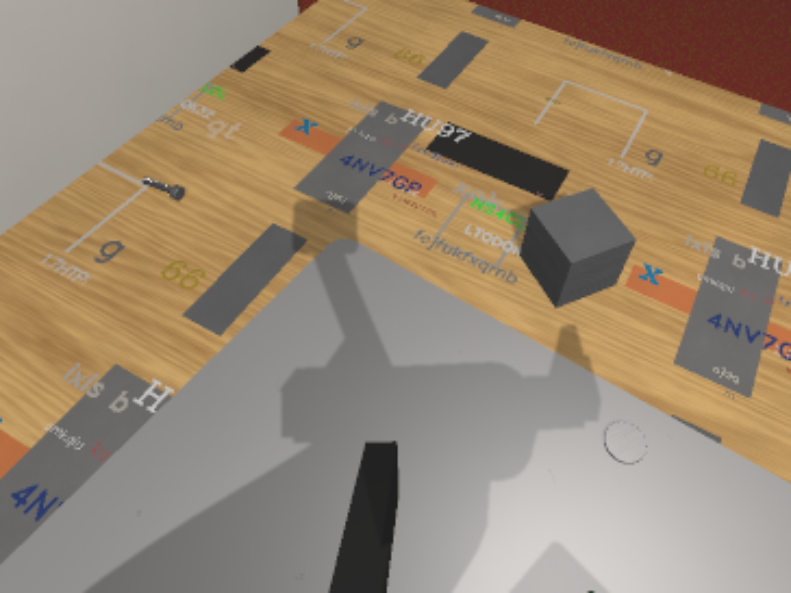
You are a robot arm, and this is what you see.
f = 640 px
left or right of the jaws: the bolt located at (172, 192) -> Left.
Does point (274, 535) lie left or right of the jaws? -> Left.
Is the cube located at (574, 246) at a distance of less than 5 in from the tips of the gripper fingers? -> No.
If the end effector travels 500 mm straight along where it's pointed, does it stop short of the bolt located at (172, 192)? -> No.
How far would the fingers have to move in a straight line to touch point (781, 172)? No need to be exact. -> 0.38 m.
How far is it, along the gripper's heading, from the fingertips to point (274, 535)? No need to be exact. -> 0.11 m.
